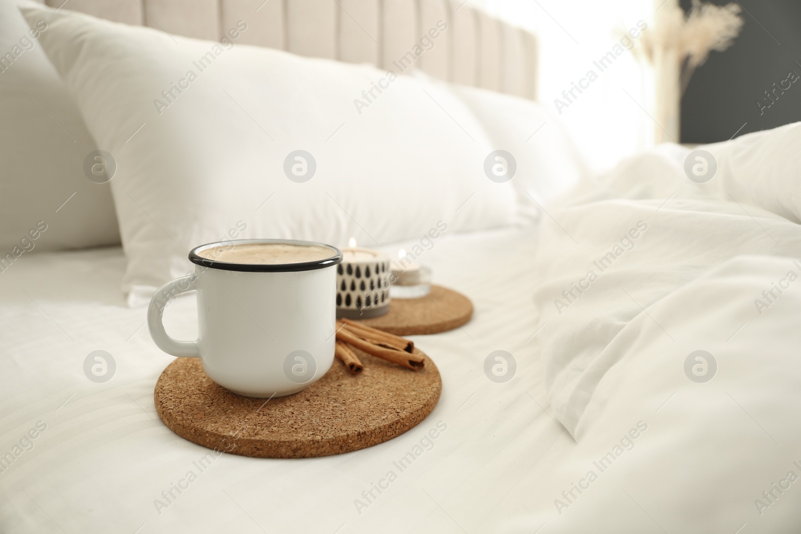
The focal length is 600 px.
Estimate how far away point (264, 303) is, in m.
0.33
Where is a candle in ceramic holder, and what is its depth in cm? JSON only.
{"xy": [362, 283], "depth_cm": 50.2}
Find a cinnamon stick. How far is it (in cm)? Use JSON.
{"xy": [381, 351], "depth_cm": 40.9}
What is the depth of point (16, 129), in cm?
59.6
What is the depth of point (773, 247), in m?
0.34
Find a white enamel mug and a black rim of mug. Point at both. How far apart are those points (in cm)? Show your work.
White enamel mug: at (256, 320), depth ≈ 33.4 cm
Black rim of mug: at (264, 267), depth ≈ 32.7 cm
Difference in the image plane ≈ 3.0 cm
Depth difference = 33.4 - 32.7 = 0.7 cm
Distance = √(difference in the image plane² + depth difference²) = √(3.0² + 0.7²) = 3.1 cm
